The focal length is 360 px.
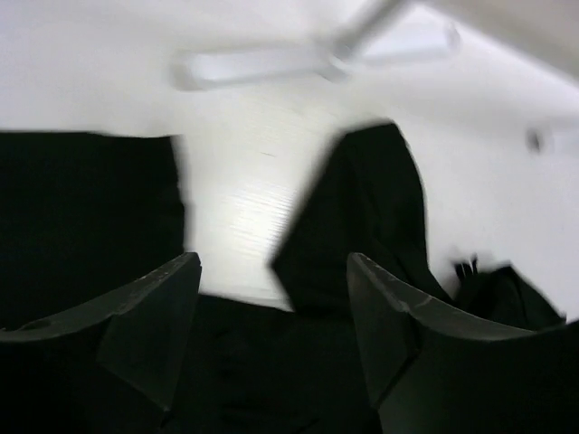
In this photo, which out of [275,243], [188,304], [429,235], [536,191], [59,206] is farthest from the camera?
[536,191]

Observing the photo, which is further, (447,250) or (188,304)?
(447,250)

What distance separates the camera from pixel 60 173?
308 millimetres

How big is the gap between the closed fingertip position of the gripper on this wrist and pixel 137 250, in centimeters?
21.4

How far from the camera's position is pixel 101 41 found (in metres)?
0.33

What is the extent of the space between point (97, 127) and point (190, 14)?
152 mm

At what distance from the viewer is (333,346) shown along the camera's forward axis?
0.36 m

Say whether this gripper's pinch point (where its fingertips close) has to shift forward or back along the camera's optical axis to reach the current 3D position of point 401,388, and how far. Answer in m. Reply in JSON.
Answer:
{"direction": "back", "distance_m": 0.067}

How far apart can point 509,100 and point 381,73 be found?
0.21m

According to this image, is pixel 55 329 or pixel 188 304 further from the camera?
pixel 188 304

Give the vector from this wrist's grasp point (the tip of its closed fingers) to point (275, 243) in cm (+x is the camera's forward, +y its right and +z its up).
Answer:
(21.8, -1.1, -0.6)

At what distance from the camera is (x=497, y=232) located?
46.5 centimetres

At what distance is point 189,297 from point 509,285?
415 mm

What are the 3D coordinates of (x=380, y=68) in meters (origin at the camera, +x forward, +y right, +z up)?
(0.431, 0.108, 0.188)

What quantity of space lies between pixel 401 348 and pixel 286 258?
28.5 cm

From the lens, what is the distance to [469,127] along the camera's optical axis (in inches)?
18.38

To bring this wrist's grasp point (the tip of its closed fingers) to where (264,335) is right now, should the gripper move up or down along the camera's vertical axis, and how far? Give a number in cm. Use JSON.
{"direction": "down", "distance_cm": 9.4}

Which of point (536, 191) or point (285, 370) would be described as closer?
point (285, 370)

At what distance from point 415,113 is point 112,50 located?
34.5 cm

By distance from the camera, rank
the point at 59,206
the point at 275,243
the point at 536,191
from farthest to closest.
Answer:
the point at 536,191 → the point at 275,243 → the point at 59,206

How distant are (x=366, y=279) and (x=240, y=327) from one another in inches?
9.78

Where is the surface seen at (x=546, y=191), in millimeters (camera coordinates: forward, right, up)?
(501, 365, 44)

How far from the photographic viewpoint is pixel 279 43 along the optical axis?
0.38 meters

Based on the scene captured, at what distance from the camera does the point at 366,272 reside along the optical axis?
0.12 meters

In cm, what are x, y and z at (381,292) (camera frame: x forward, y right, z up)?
(9.9, 2.5, -2.0)

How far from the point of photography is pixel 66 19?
32.5 cm

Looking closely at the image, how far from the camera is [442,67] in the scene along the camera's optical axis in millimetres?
462
